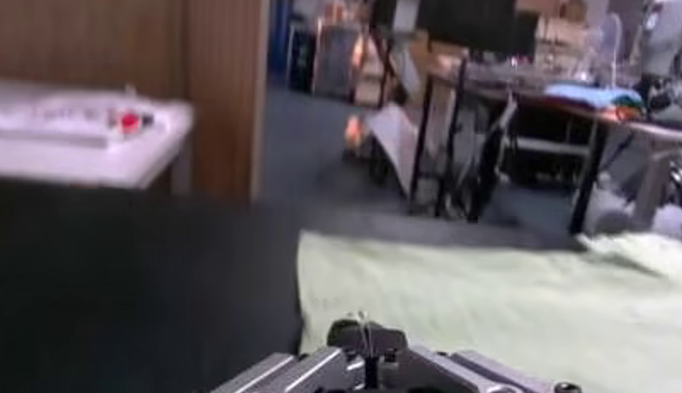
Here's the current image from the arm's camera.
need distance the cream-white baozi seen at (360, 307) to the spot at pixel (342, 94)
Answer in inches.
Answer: I can't tell, because I don't see any cream-white baozi.
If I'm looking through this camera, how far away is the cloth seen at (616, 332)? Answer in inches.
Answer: 18.0 inches
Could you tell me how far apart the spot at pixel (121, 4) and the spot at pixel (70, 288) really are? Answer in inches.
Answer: 41.9 inches
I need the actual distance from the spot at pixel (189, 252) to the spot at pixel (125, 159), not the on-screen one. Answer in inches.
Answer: 12.4 inches
